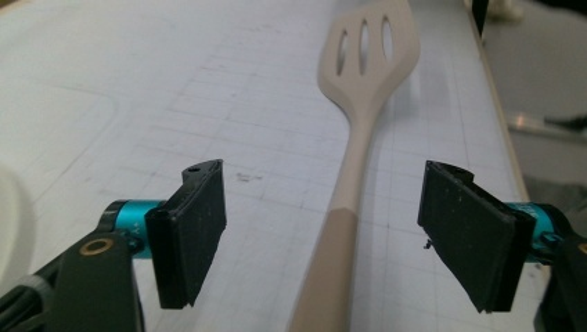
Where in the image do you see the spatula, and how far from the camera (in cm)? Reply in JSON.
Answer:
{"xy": [360, 118], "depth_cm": 20.9}

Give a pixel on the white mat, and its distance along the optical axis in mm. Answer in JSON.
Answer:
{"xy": [139, 104], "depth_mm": 230}

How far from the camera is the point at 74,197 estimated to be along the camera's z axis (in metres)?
0.176

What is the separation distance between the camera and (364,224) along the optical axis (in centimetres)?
16.4

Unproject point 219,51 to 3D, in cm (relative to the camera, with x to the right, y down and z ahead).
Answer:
(-6.9, -10.6, 27.9)

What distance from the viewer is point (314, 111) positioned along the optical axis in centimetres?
22.4

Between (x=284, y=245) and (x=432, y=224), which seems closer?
(x=432, y=224)

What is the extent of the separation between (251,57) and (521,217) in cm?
25.0

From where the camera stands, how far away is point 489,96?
236 mm

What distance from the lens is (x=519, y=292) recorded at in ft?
0.438

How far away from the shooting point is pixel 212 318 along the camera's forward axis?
0.438 ft

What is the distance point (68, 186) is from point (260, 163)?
0.385ft

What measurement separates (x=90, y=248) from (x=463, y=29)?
361mm

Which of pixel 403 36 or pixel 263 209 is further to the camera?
pixel 403 36

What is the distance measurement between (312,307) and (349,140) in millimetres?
112

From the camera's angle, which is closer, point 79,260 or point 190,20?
point 79,260

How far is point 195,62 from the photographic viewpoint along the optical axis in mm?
268

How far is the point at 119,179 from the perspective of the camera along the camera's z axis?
7.26 inches

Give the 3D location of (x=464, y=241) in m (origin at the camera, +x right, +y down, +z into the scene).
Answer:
(0.046, 0.020, 0.081)
